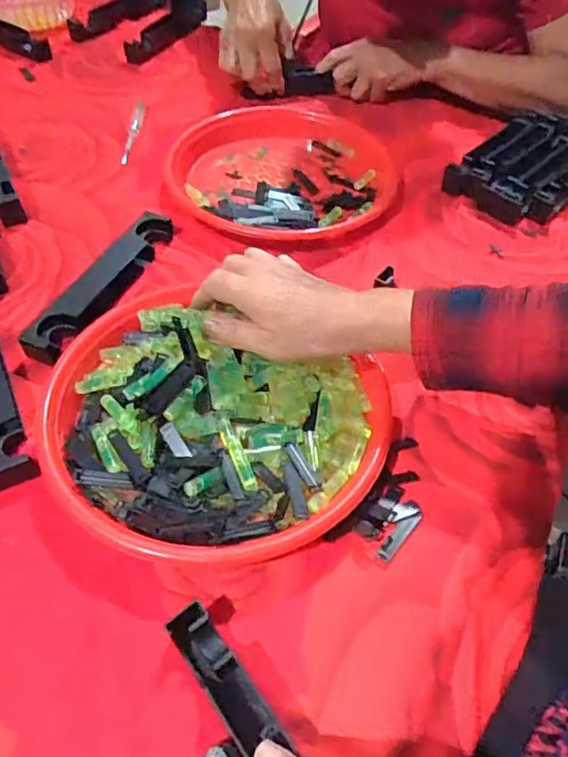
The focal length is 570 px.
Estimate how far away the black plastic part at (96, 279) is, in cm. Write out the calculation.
Edges: (29, 357), (170, 219)
Actual size parallel to the image plane ≈ 18.1 cm
Size in the image = √((170 − 29)² + (357 − 219)²) = 197 px
Depth = focal length × actual size ÷ size in the image = 570 × 18.1 ÷ 197 = 52.4 cm
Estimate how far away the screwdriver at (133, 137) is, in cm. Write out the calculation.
Edges: (141, 102), (125, 165)
Actual size parallel to the image plane ≈ 8.0 cm
Size in the image = √((141 − 125)² + (165 − 102)²) = 65 px
Depth = focal length × actual size ÷ size in the image = 570 × 8.0 ÷ 65 = 70.2 cm
